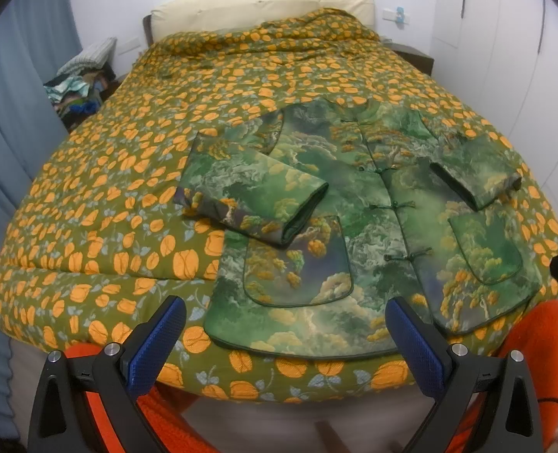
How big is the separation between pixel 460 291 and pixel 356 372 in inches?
7.29

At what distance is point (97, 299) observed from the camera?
0.937 feet

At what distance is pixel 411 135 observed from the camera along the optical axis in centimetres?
48.2

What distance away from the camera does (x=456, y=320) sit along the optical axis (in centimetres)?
22.7

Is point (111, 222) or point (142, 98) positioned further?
point (142, 98)

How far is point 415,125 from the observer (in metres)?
0.500

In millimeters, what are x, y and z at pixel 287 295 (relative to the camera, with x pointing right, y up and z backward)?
(10, -83, -282)

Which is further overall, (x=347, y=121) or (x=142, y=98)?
(x=142, y=98)

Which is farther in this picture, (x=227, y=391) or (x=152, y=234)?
(x=152, y=234)

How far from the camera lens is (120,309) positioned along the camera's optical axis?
28.0 centimetres

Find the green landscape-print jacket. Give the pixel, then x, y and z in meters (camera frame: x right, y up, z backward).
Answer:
(363, 214), at (0.132, 0.019, -0.358)

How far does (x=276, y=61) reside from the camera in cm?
93.7

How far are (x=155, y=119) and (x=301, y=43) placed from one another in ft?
3.065

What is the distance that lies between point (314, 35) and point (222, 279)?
1465 millimetres

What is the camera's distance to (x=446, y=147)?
1.470ft

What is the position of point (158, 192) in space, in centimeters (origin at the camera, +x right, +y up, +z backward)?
(-24.6, 6.9, -44.1)

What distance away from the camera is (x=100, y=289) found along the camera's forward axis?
306mm

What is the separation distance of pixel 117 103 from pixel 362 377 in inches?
55.15
